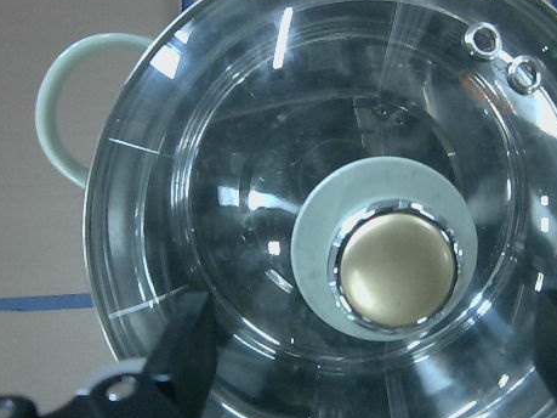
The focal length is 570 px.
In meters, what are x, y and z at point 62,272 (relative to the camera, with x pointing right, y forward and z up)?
(-0.141, 0.392, -0.041)

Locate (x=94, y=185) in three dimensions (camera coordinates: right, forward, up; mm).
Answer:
(-73, 235, 10)

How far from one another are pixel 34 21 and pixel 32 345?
21.2 centimetres

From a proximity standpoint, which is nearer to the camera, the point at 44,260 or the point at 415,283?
the point at 415,283

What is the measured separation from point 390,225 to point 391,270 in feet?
0.05

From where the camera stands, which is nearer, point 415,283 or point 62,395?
point 415,283

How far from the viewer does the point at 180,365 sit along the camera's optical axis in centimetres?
12.0

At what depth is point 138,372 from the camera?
0.376 ft

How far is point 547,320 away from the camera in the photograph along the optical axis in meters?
0.13

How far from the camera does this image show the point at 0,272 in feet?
1.29

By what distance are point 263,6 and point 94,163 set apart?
9.3 centimetres

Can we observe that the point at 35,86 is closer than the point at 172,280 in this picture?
No

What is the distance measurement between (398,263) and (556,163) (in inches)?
4.39

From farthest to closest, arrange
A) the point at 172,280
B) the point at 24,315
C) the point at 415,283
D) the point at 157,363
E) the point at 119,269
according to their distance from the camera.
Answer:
the point at 24,315 > the point at 172,280 > the point at 119,269 > the point at 415,283 > the point at 157,363

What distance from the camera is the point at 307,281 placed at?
20.4 centimetres

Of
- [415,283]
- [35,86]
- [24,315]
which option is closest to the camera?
[415,283]

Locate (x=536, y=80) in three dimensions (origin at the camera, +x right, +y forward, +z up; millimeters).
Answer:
(107, 225, 53)

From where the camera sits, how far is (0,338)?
1.316 ft

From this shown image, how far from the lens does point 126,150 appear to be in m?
0.24

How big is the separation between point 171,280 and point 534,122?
0.579 ft

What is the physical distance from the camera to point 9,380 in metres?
0.41

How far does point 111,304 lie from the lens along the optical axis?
0.809ft

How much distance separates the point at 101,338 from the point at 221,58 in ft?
0.78
